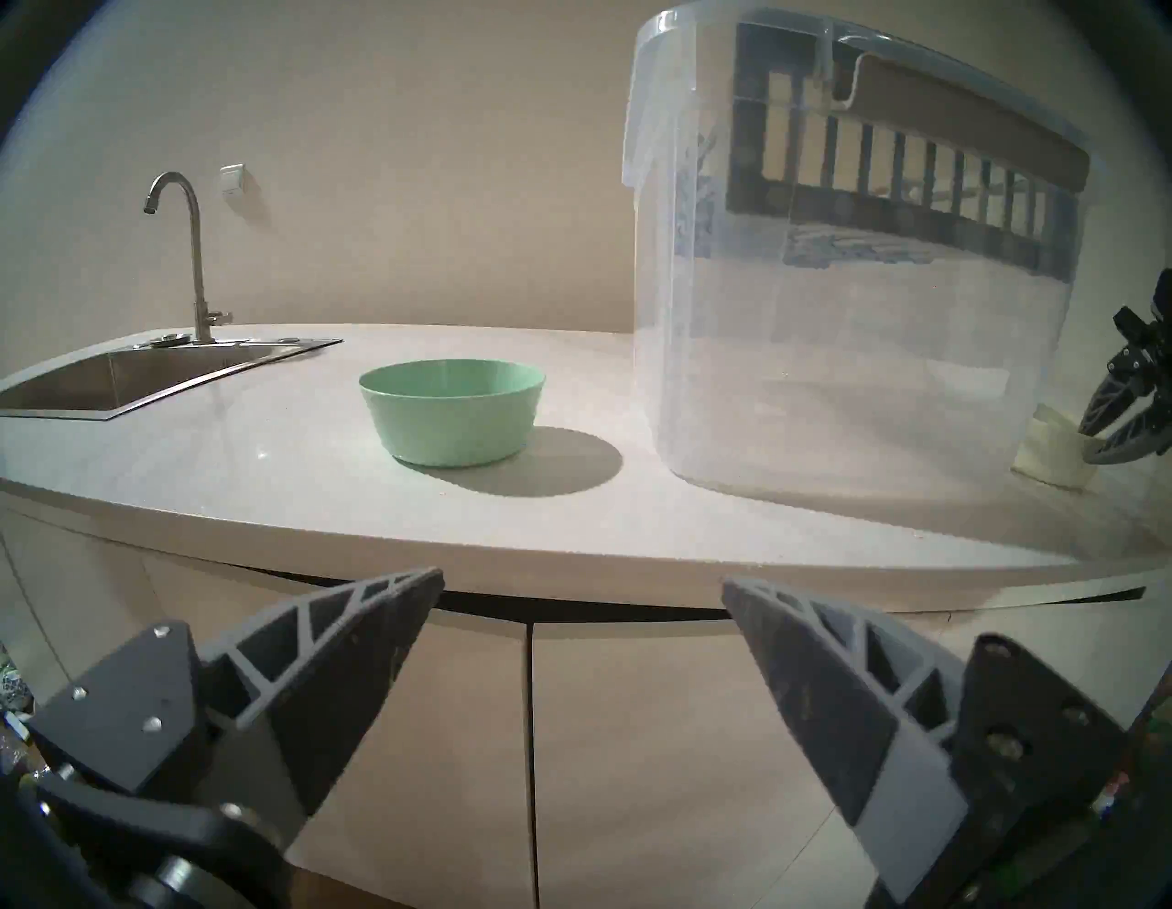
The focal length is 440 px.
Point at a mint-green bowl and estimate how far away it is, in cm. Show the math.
Location: (451, 409)
Opposite edges: (370, 415), (536, 411)
Size in the image = sqrt((536 - 370)**2 + (415 - 411)**2) = 166 px
Real size ~ 9.8 cm
Depth = focal length * real size / size in the image = 440 * 9.8 / 166 = 26.0 cm
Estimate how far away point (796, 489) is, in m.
0.251
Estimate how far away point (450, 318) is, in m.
1.163
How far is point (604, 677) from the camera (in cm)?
19.5
